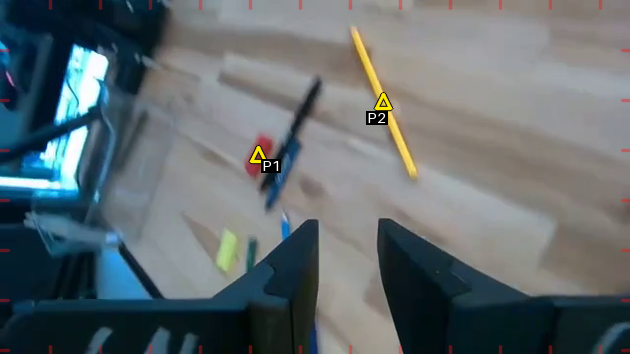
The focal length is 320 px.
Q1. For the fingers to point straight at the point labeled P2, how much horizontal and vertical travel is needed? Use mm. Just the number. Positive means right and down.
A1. +47, -19

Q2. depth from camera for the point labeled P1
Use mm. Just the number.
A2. 389

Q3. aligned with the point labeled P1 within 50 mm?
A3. No

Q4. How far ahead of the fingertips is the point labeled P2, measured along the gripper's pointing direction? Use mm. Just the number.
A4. 207

